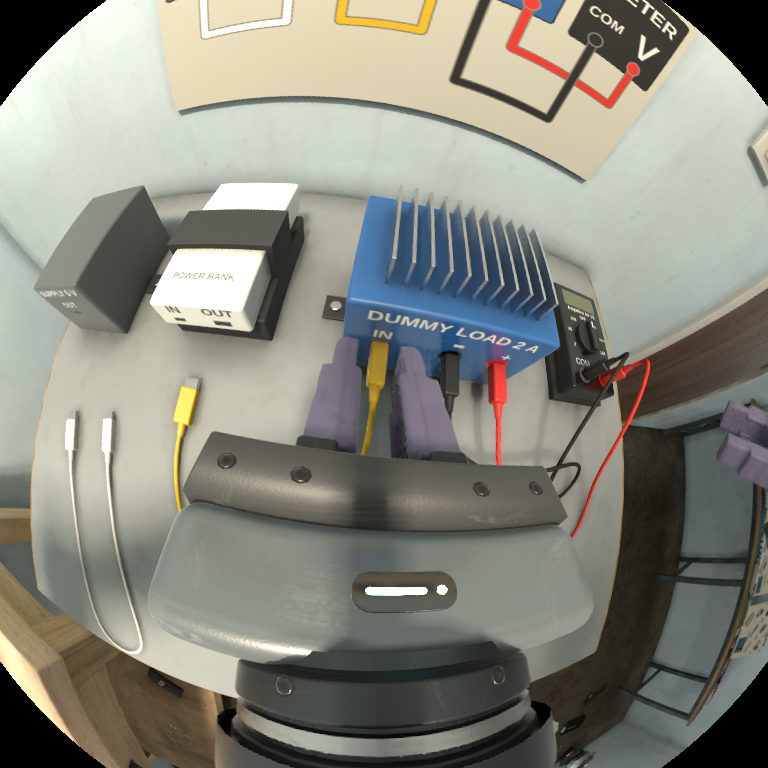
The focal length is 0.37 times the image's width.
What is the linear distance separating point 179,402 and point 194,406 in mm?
14

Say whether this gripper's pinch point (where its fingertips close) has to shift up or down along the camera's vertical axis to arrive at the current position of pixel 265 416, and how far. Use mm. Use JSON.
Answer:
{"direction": "down", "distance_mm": 35}

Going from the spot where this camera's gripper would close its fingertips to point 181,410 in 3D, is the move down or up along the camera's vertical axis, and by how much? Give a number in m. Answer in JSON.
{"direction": "down", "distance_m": 0.031}

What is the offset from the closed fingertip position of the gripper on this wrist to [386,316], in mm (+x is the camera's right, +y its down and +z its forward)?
(6, -27, 2)

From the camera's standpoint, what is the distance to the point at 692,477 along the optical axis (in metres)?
1.219

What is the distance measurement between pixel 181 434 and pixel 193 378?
0.151 feet

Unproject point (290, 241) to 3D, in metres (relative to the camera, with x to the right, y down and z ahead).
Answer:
(-0.078, -0.119, 0.210)

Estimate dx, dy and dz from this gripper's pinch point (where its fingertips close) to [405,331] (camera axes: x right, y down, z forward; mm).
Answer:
(18, -21, 16)

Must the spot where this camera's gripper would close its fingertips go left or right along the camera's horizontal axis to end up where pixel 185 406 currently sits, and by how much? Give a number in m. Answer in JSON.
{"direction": "left", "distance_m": 0.150}

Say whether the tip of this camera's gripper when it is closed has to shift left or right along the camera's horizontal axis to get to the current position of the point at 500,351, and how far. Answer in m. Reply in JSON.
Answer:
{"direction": "right", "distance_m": 0.083}

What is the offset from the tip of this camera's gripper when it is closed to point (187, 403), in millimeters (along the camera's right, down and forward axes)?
(-149, 26, 33)

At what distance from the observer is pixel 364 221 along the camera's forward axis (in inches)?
6.49

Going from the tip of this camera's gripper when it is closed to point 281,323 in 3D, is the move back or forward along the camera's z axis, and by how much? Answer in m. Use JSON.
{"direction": "forward", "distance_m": 0.076}

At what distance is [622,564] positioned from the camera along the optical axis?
3.291 feet

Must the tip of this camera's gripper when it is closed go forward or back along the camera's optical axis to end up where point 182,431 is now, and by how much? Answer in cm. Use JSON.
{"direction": "forward", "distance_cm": 2.9}

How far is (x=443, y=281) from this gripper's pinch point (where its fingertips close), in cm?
5.8

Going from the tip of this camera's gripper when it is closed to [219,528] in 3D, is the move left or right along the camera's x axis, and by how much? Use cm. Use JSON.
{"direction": "left", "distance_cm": 2.6}

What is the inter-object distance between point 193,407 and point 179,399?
0.047ft

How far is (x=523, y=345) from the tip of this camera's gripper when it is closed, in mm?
96

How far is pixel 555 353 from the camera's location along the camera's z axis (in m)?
0.257
